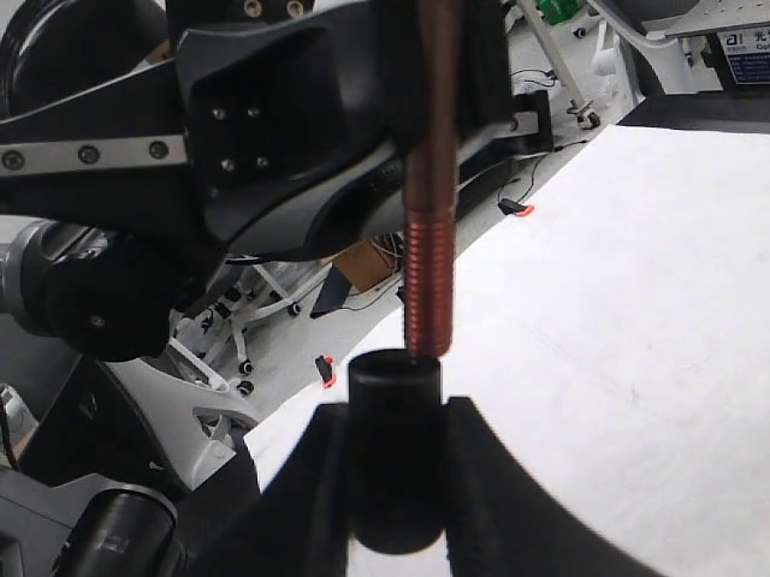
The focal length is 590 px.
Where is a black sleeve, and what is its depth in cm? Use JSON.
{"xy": [395, 468], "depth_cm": 10.2}
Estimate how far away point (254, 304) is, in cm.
312.9
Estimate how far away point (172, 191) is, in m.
0.147
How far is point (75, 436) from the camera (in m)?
1.094
